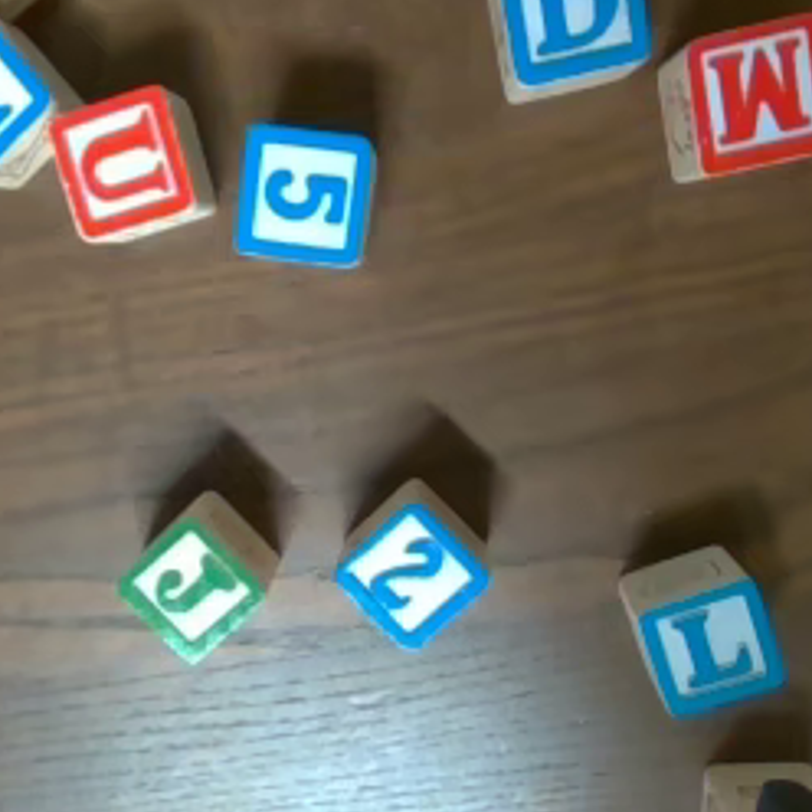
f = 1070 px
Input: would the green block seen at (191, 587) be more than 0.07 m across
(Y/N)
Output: N.
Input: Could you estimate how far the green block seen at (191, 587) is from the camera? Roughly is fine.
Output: Approximately 0.28 m.
